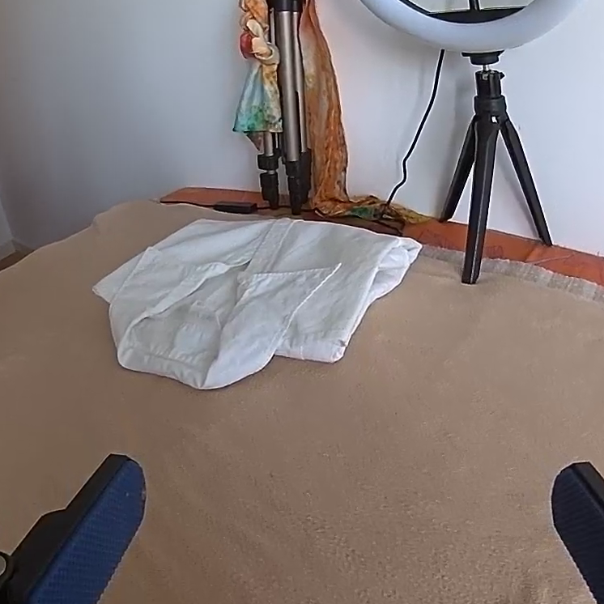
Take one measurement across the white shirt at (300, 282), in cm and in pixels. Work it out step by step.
Real size ≈ 28.5 cm
Endpoints: (108, 326), (418, 256)
Size in pixels = √((418 - 108)² + (326 - 256)²) = 318 px
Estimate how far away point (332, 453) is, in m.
0.306
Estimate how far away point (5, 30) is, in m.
0.944
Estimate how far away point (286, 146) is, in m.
0.613
